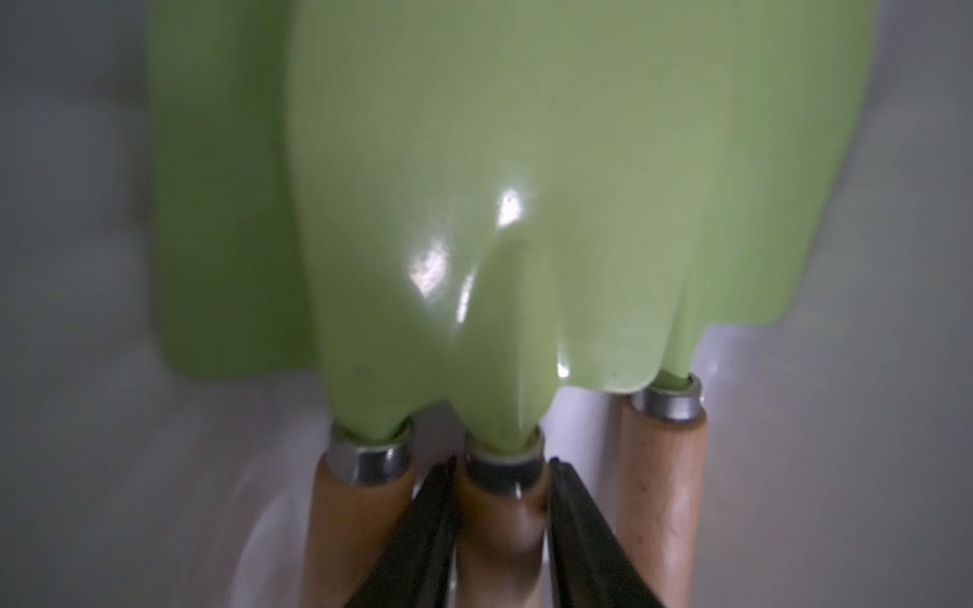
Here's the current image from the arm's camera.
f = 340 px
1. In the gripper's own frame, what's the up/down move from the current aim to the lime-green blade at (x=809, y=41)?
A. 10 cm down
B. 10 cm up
B
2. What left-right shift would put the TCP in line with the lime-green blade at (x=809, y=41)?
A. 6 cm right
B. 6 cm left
A
